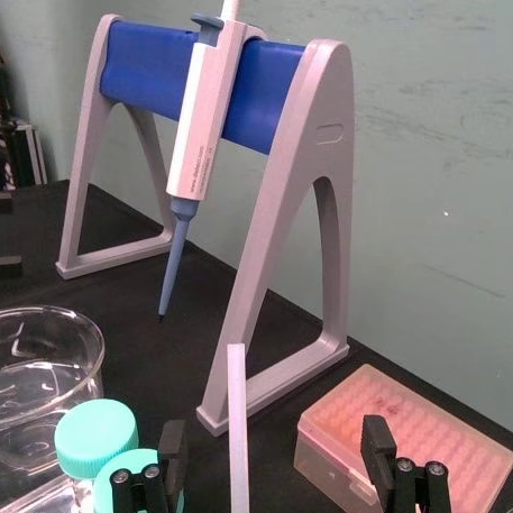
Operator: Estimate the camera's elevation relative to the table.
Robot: 28.3 centimetres.
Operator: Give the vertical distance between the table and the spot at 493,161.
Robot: 14.3 centimetres.
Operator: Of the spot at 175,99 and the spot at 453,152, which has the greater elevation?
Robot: The spot at 175,99.
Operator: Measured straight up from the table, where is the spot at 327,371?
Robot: 0.0 centimetres.
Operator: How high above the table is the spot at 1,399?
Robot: 8.0 centimetres.
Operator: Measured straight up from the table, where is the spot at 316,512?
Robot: 0.0 centimetres.
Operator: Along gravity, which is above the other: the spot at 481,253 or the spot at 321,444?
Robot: The spot at 321,444.
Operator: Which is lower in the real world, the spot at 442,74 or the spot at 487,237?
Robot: The spot at 487,237.
